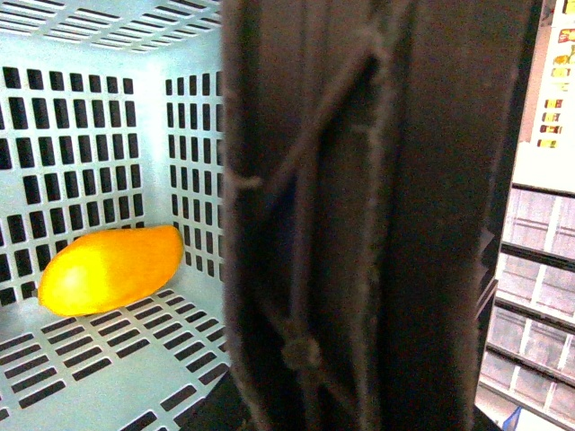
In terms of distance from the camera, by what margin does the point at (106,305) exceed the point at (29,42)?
4.6 cm
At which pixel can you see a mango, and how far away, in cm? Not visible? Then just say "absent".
(108,270), 27.6 cm
